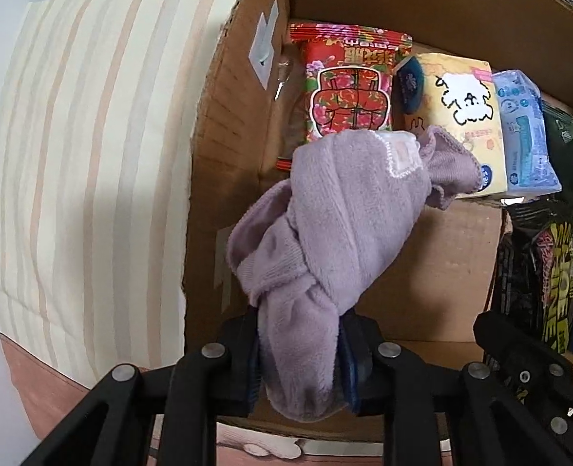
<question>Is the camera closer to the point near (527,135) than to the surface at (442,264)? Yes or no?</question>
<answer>yes</answer>
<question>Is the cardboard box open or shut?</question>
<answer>It is open, so its contents can be seen from above.</answer>
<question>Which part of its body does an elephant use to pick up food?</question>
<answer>An elephant uses its trunk to pick up food.</answer>
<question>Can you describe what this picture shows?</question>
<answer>A black gripper is at a soft lilac-grey fabric item over an open cardboard box that also holds several colourful packets, with striped fabric beside the box.</answer>
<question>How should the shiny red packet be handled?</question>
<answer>Grip it gently by its edge so the packet isn't crushed or torn.</answer>
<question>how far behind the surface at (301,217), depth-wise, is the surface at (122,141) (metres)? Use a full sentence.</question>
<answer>From the viewpoint, the surface at (122,141) is farther than the surface at (301,217) by approximately 0.121 m.</answer>
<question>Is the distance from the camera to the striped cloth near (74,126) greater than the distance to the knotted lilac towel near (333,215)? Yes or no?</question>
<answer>yes</answer>
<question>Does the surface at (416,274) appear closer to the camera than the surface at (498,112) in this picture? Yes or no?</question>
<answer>no</answer>
